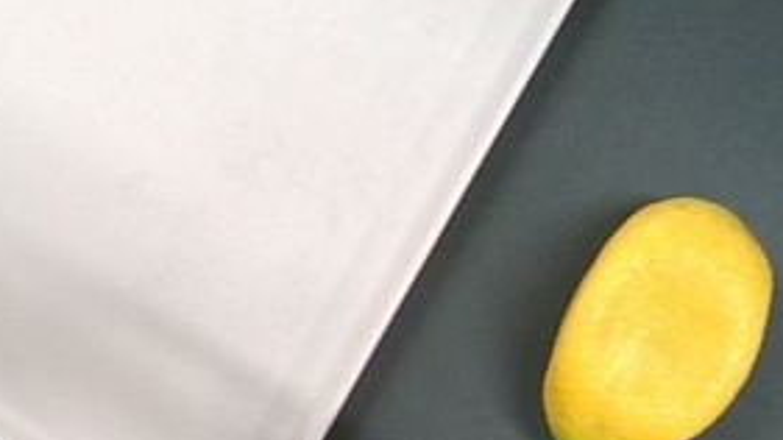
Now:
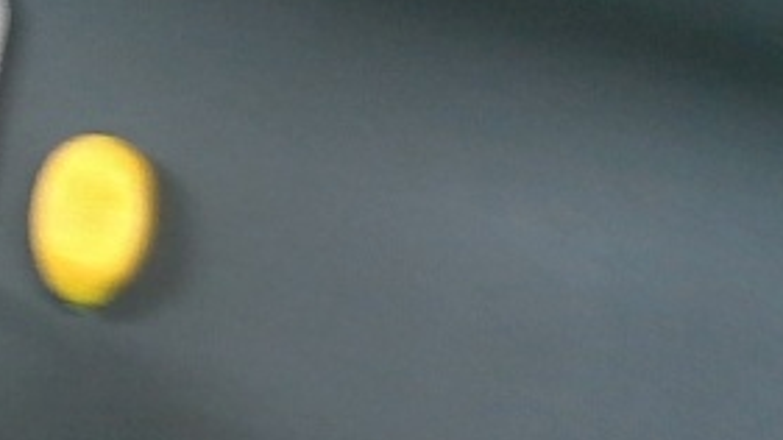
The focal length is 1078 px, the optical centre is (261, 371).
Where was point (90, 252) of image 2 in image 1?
[644, 397]
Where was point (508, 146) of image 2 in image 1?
out of view
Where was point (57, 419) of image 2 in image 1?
out of view
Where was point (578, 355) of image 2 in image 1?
out of view
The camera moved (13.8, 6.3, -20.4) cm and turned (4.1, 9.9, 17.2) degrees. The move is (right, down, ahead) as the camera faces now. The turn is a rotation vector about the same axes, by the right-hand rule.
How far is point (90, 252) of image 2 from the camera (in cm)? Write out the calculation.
In image 1: (644, 397)
Lens distortion: small
Corrected for the turn = (644, 397) rotated by (-4.1, -9.9, -17.2) degrees = (450, 388)
Shift in x = 450 - 90 = 360 px
Pixels from centre = 450 - 261 = 189 px
Depth = (focal length * move right - pixels from centre * move ahead) / shift = (1078 * 13.8 - 189 * (-20.4)) / 360 = (14876.4 - (-3855.6)) / 360 = 18732 / 360 = 52.0 cm
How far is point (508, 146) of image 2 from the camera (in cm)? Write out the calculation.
In image 1: out of view, so can't triangulate
Estimated depth ~ 55.0 cm
